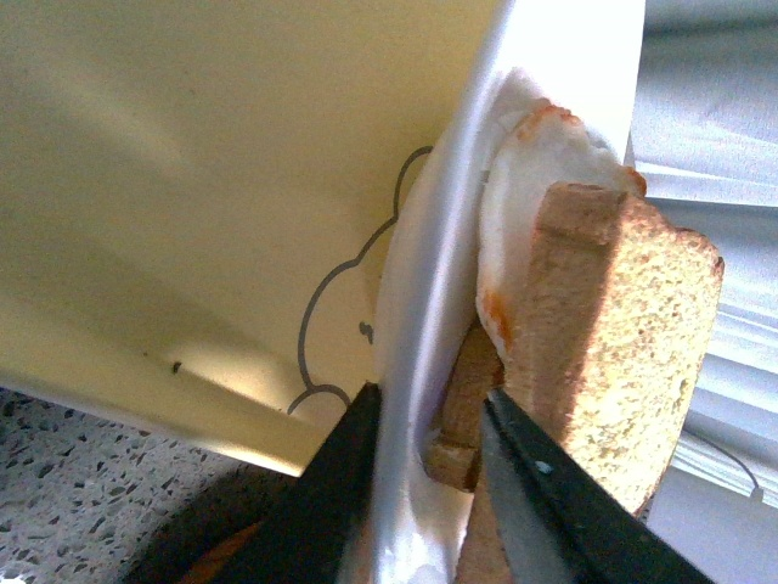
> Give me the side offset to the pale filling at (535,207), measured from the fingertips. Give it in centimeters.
Close to 2.5 centimeters to the right.
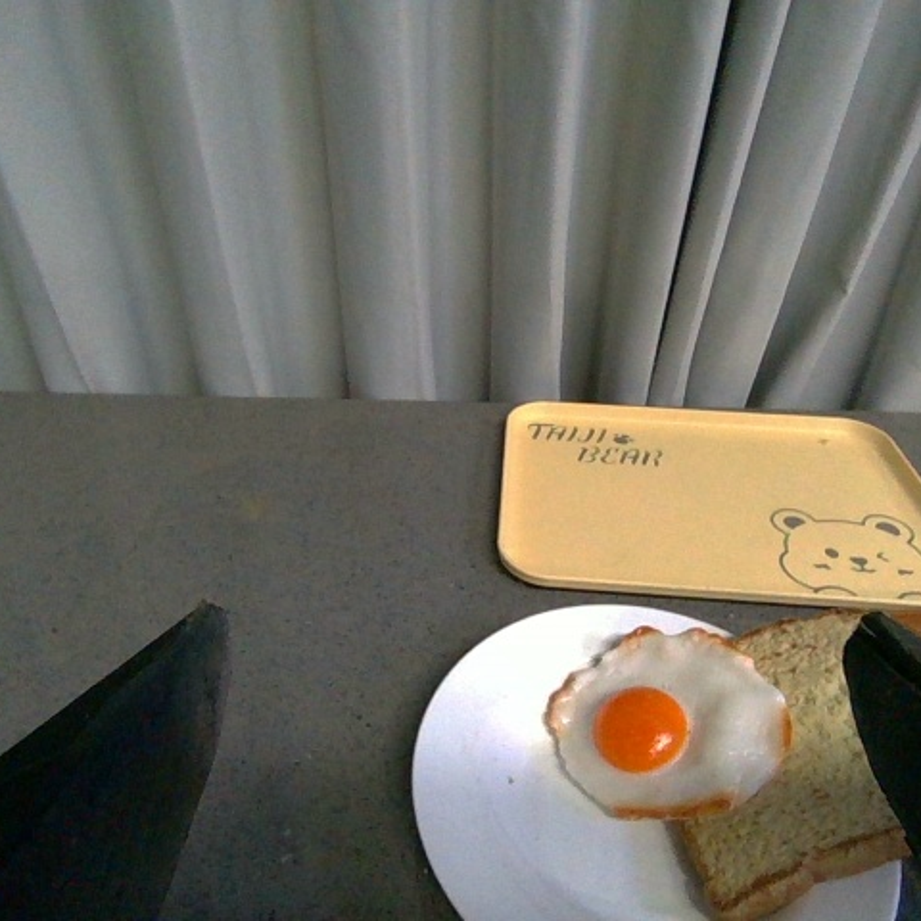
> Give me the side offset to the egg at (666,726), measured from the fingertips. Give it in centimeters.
Close to 7.9 centimeters to the right.
